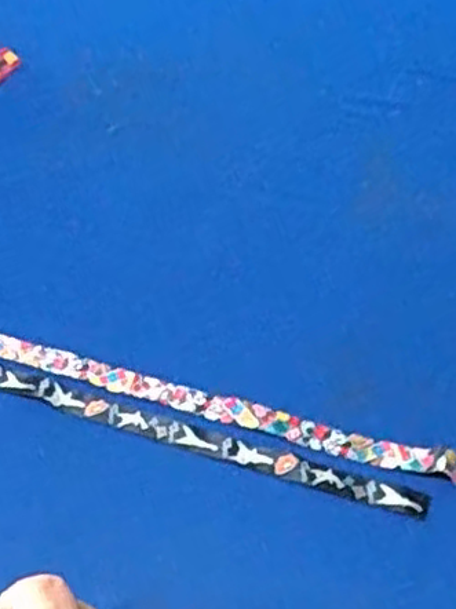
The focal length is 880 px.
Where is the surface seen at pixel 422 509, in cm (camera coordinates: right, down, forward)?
(11.9, 12.7, 54.5)

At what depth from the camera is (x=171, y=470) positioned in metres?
0.555

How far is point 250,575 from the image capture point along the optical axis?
1.671 ft

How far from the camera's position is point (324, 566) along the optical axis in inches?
20.31

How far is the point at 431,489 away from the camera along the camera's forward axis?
55.2 centimetres

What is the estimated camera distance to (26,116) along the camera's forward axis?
81.8 cm

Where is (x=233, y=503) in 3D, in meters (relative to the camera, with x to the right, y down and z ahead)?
(0.003, 0.125, 0.541)

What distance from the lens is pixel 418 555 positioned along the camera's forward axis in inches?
20.58

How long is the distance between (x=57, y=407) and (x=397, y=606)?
0.821ft

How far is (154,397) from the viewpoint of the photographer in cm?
59.0

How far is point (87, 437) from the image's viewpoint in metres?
0.571

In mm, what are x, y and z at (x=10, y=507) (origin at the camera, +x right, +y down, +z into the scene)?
(-141, 132, 546)

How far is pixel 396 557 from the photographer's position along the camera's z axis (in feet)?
1.711
